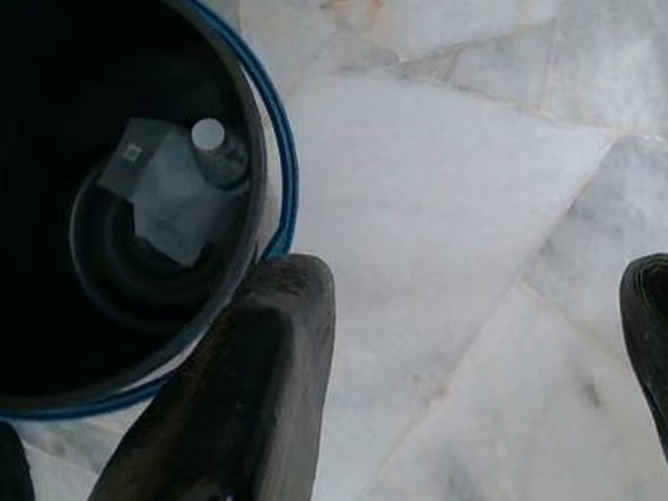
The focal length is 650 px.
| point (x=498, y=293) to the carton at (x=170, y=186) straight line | 36.0 centimeters |
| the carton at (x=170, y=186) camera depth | 68.1 centimeters |
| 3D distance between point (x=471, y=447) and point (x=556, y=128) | 35.2 centimeters |
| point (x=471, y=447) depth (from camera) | 66.8 centimeters |
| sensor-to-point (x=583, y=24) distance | 69.4 centimeters |
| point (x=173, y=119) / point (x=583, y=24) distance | 45.5 centimeters |
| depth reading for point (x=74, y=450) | 69.0 centimeters |
